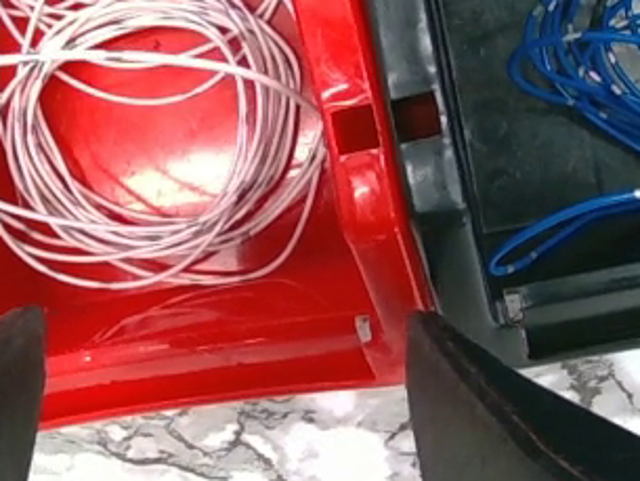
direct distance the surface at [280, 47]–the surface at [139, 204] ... 5.5 centimetres
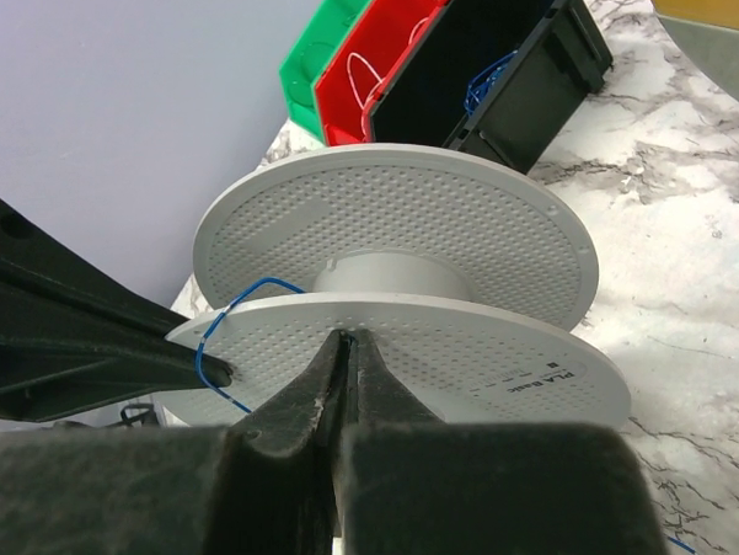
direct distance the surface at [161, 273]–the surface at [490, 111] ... 61.9 centimetres
